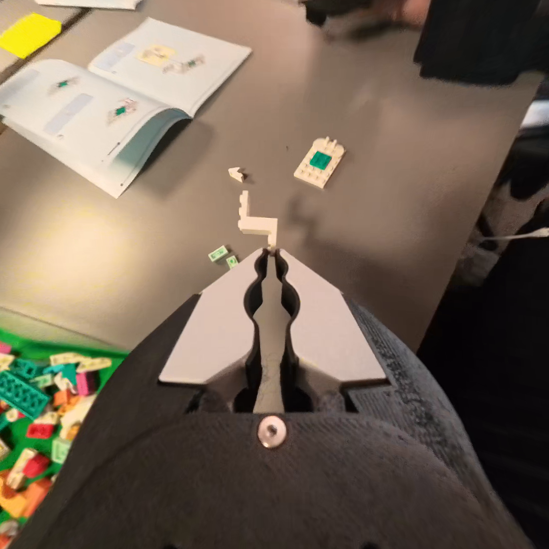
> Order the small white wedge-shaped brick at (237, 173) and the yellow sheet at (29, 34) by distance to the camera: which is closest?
the small white wedge-shaped brick
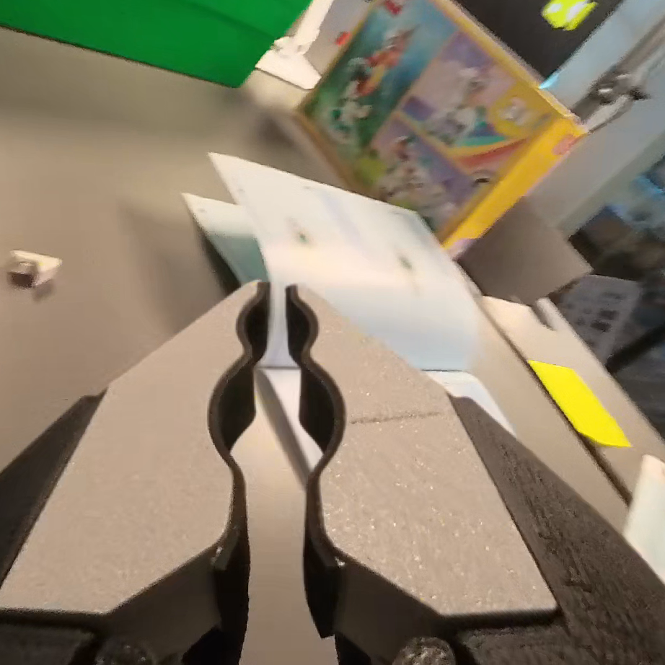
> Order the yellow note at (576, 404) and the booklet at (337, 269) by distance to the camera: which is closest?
the booklet
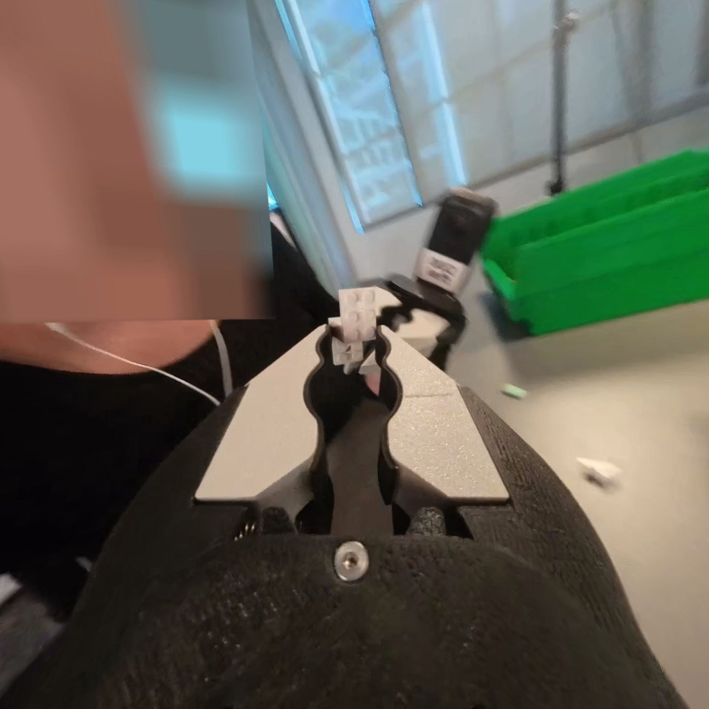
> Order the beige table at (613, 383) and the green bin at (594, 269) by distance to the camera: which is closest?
the beige table
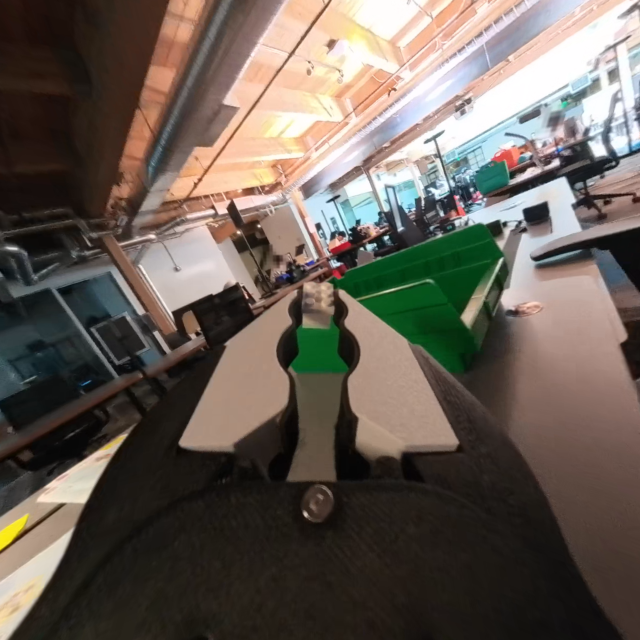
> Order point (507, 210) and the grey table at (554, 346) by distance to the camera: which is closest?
the grey table at (554, 346)
